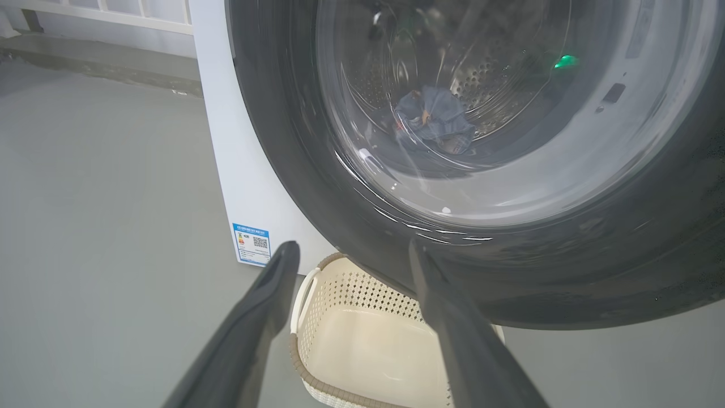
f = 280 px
How far away from the viewer does the spot at pixel (156, 114) sit? Report lengths in cm. -> 89.9 centimeters
How far away from the viewer does the spot at pixel (114, 83) sit? Report lengths in cm. -> 100.4 centimeters
How far away from the viewer does the spot at pixel (294, 379) sit? Report lengths in cm. -> 43.1 centimeters
How far away from the viewer does the spot at pixel (260, 80) sit? Report lengths in cm. -> 29.9 centimeters
How far away from the viewer does the spot at pixel (187, 83) sit? Report lengths in cm. -> 96.2 centimeters
